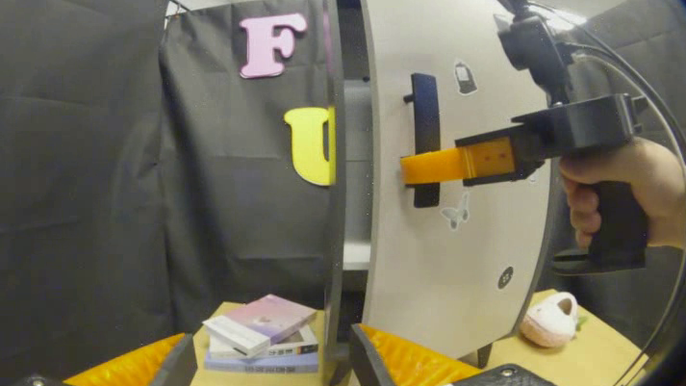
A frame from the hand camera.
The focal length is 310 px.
<question>Where along the depth axis is point (72, 242), counting from the camera?
(a) 24.9 in
(b) 13.7 in</question>
<answer>a</answer>
<question>How far off is point (290, 188) from whoever took this picture?
(a) 25.0 in
(b) 42.5 in</question>
<answer>b</answer>
<question>What's the distance to point (292, 151) from the camera position?
(a) 11.0 in
(b) 43.1 in
(c) 5.5 in
(d) 21.7 in</question>
<answer>b</answer>
